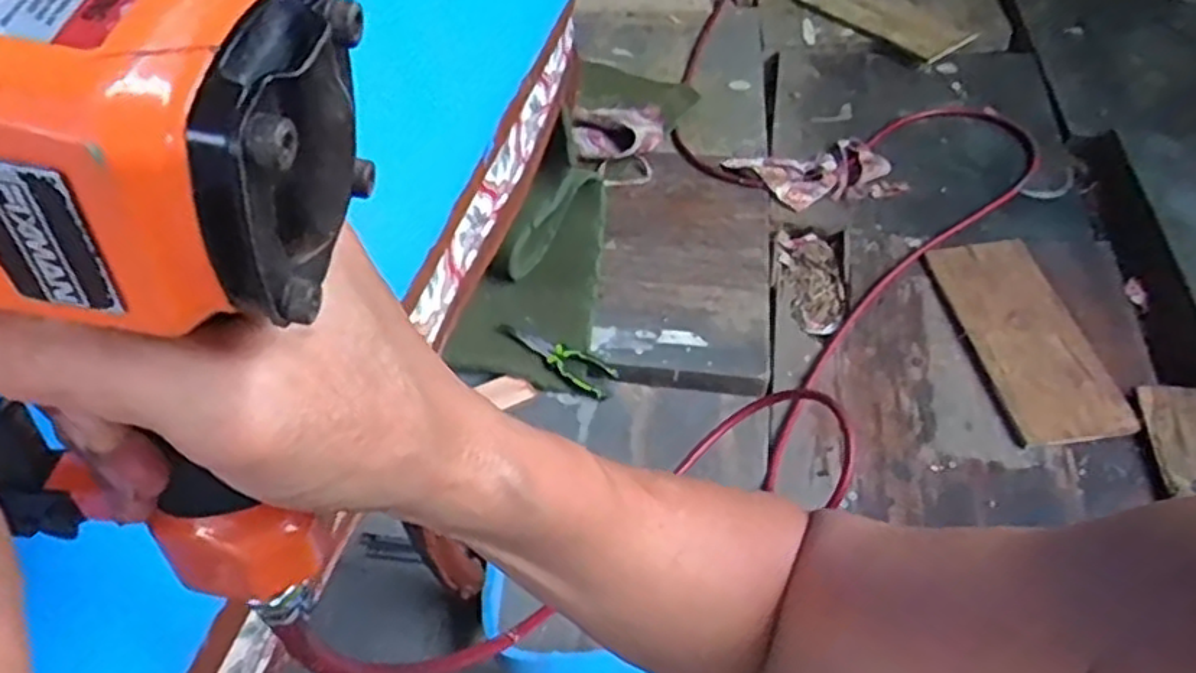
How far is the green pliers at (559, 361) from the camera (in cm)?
124.6
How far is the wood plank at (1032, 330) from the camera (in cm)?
128.4
